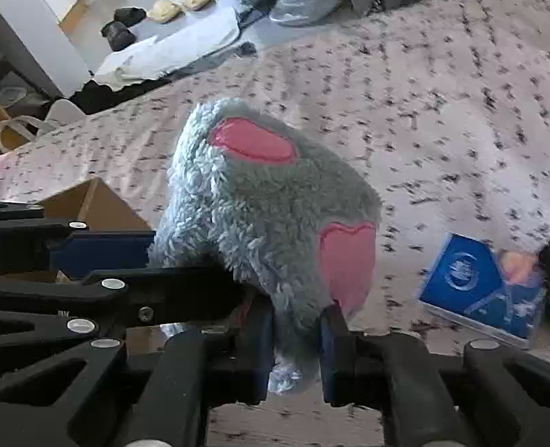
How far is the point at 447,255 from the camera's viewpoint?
0.979 ft

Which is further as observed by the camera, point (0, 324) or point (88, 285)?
point (88, 285)

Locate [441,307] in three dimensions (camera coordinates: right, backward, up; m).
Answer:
(0.096, -0.280, -0.050)

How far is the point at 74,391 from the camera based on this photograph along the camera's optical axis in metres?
0.073

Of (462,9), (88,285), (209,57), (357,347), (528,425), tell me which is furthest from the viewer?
(209,57)

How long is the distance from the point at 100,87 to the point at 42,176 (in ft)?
3.331

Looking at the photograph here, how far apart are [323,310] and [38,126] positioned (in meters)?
1.204

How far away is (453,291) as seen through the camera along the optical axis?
0.280 metres

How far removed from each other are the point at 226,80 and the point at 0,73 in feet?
4.512

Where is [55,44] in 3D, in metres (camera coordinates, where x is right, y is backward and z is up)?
(-0.881, -1.785, 0.694)

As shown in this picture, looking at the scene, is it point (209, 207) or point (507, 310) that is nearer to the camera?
point (209, 207)

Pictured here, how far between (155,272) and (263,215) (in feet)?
0.120

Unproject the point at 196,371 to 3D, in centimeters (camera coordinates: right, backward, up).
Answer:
(-1.4, -8.4, -2.6)

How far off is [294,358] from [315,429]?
166 millimetres

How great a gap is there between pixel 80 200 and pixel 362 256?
314mm

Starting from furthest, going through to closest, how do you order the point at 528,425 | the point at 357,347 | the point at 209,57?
the point at 209,57 > the point at 357,347 > the point at 528,425

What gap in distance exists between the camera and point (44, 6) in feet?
5.732

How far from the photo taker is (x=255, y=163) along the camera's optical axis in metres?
0.142

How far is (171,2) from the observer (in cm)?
201.7

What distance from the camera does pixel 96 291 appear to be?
0.431 feet

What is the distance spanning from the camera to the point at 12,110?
163.0 centimetres

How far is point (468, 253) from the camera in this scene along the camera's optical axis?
11.45 inches

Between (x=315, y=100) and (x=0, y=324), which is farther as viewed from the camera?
(x=315, y=100)
